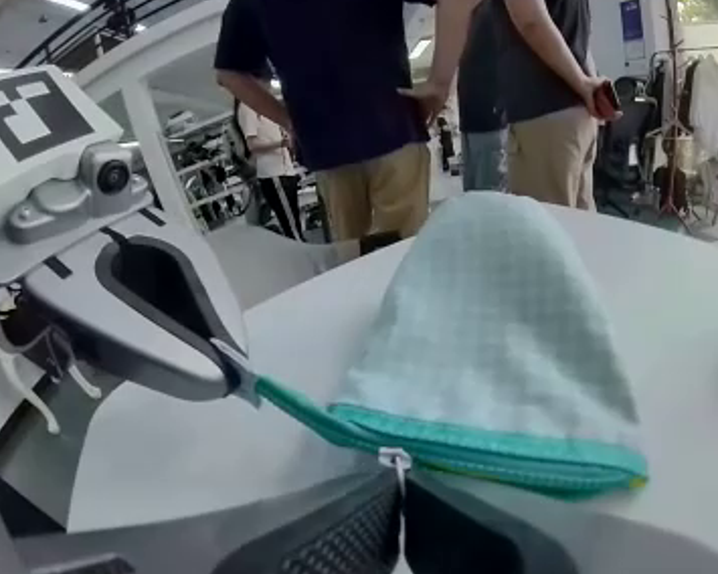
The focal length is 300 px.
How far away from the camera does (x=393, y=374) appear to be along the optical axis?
0.480ft

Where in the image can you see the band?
[464, 445]

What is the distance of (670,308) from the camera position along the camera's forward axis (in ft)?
0.507

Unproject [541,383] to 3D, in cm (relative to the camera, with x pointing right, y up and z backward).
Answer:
(8.2, -4.3, -11.8)

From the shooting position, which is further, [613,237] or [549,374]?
[613,237]

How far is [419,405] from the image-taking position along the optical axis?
129 mm

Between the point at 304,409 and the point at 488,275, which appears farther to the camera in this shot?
the point at 488,275

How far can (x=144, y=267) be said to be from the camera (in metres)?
0.151

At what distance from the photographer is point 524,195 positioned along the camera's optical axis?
0.816 meters

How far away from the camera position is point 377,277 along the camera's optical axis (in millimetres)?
309

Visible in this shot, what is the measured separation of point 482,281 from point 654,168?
3.352m

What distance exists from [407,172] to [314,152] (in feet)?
0.901

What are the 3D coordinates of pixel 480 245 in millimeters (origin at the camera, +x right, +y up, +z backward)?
(70, 25, -168)

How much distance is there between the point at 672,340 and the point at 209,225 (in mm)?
4627

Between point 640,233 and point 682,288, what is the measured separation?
127 millimetres

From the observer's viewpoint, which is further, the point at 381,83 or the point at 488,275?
the point at 381,83

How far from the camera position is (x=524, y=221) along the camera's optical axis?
0.520 ft

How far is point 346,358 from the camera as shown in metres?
0.214
